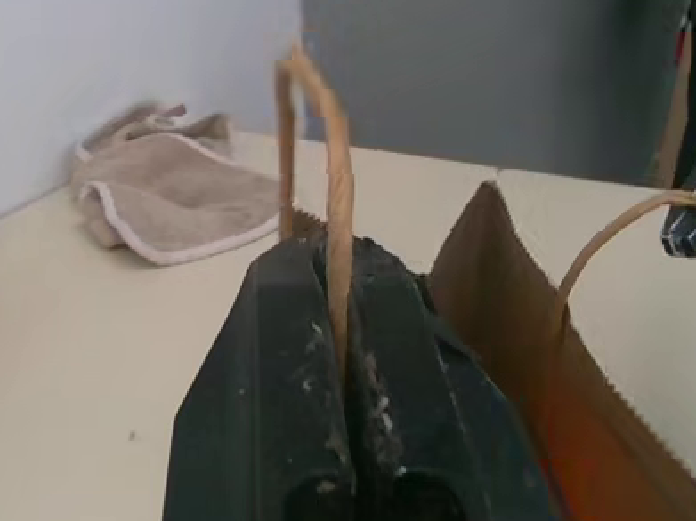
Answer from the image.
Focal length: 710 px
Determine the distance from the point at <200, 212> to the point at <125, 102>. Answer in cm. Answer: 21.0 cm
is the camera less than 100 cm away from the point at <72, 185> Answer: Yes
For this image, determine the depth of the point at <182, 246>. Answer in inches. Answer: 21.8 in
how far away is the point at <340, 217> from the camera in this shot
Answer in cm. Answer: 8.1 cm
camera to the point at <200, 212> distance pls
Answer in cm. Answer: 59.3 cm
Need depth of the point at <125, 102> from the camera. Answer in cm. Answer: 71.9 cm
